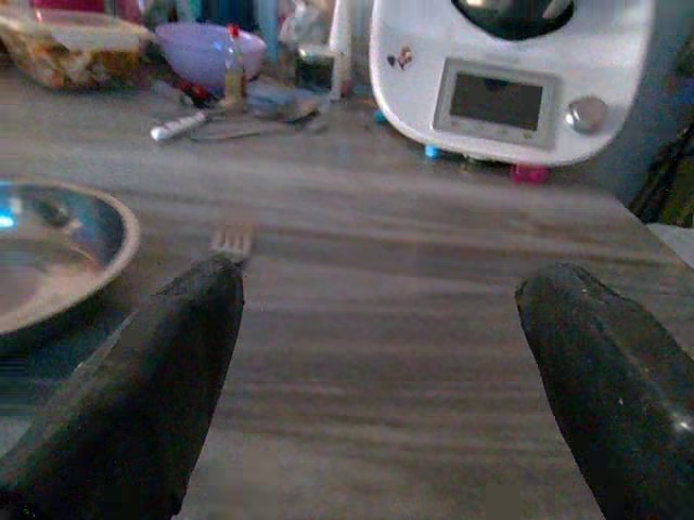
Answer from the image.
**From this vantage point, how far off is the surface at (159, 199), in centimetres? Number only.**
30.2

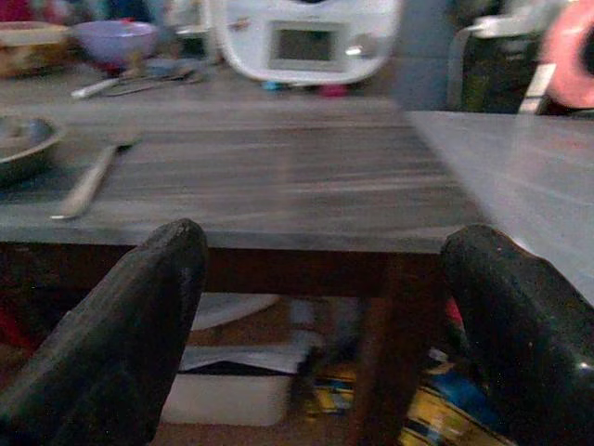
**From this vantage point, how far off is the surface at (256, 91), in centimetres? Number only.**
57.0

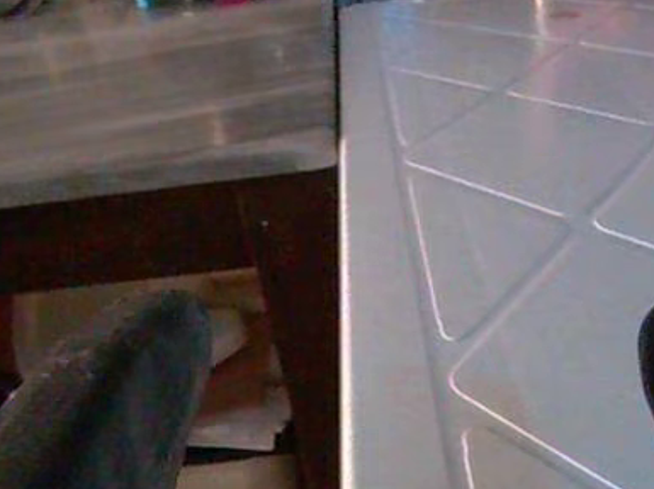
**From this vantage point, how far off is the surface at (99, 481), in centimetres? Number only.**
6.7

